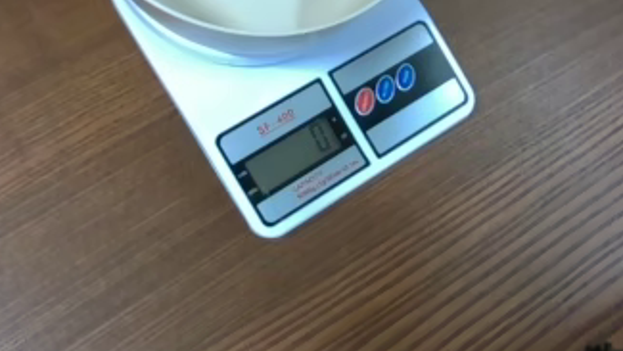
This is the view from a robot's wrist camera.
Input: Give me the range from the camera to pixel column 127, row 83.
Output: That's 34.5 centimeters.
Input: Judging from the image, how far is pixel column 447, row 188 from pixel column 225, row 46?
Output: Around 16.1 centimeters.
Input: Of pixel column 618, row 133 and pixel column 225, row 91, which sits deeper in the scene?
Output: It's pixel column 618, row 133.
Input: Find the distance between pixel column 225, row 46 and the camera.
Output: Around 28.4 centimeters.
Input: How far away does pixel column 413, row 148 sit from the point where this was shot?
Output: Maybe 35.3 centimeters.
